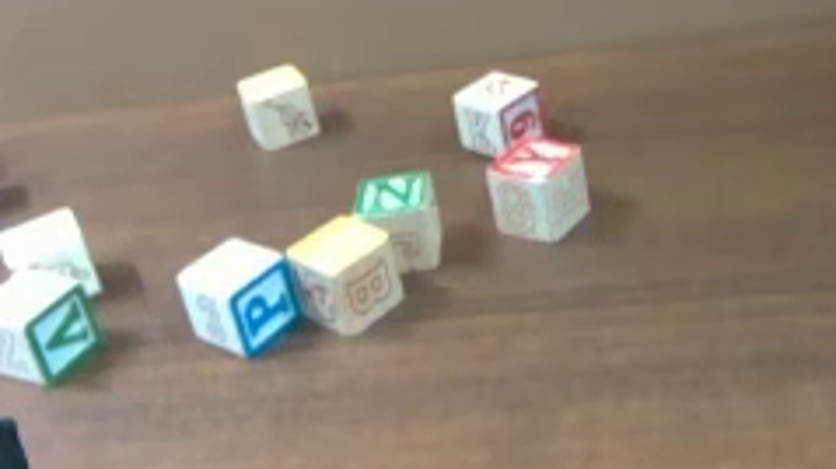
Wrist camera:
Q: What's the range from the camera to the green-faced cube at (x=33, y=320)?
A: 42.0 cm
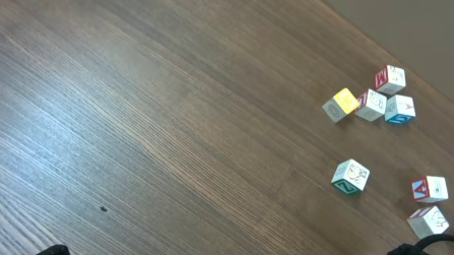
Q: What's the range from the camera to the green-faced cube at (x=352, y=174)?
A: 40.5 cm
